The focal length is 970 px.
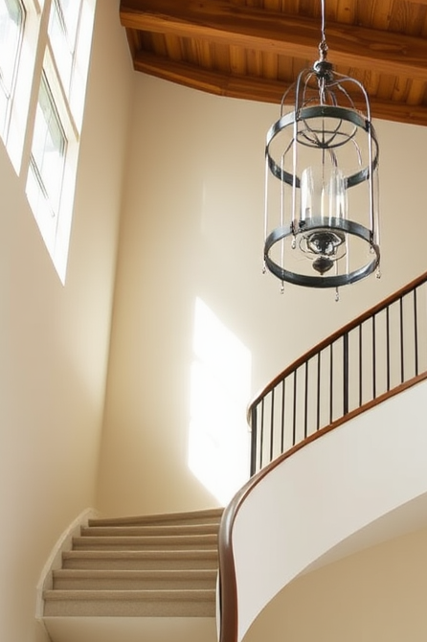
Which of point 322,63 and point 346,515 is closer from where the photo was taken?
point 322,63

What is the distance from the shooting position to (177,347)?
864cm

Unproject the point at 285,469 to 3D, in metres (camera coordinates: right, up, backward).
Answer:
(0.46, -0.95, -6.11)

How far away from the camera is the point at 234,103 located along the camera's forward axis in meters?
9.69

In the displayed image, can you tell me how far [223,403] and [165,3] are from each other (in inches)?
144

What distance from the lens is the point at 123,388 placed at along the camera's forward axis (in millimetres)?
8517

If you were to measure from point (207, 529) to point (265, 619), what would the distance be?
964 millimetres

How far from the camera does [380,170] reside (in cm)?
934

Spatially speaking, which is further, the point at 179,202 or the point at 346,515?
the point at 179,202

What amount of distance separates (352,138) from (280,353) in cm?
389

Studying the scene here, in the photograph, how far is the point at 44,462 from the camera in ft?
21.3

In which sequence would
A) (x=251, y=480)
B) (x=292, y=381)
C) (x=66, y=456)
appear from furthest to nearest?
(x=292, y=381), (x=66, y=456), (x=251, y=480)

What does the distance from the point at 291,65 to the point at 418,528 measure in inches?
189

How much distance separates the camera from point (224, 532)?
210 inches

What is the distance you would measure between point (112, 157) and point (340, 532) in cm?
423

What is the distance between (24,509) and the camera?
5.99m

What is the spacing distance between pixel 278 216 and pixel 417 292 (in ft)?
5.41

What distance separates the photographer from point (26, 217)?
240 inches

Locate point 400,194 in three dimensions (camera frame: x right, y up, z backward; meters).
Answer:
(1.78, 1.20, -9.19)

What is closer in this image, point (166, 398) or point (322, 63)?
point (322, 63)

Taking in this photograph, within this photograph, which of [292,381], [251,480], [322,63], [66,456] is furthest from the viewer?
[292,381]

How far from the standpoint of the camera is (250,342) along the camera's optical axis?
8645mm

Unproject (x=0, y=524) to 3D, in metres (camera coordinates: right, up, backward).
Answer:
(-1.20, -1.16, -5.52)
